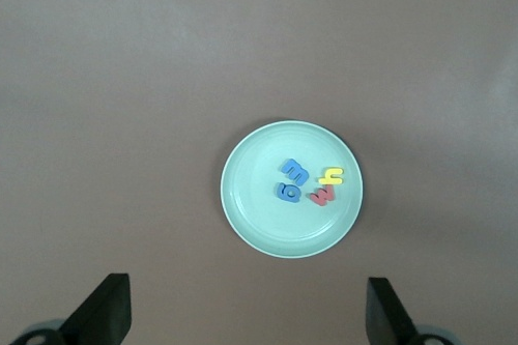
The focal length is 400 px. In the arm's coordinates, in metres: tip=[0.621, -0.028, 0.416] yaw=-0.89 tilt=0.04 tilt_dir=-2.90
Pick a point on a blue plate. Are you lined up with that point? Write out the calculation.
Blue plate: at (275, 169)
Spot straight below the gripper: (272, 152)
Error right in the picture ~ 0.003 m
Error up in the picture ~ -0.025 m
Picture right, in the arm's axes = (cos(yaw), sin(yaw)) = (cos(-0.89), sin(-0.89)) = (0.629, -0.777)
Picture up, in the arm's axes = (-sin(yaw), cos(yaw)) = (0.777, 0.629)
Move = error right * picture right + error up * picture up = 0.003 * (0.629, -0.777) + (-0.025) * (0.777, 0.629) = (-0.018, -0.018) m
Target = tip + move = (0.621, -0.028) + (-0.018, -0.018) = (0.603, -0.046) m
Distance to move = sqrt((-0.018)**2 + (-0.018)**2) = 0.025 m
Lined up (within 0.02 m)? 0.025 >= 0.02, so no
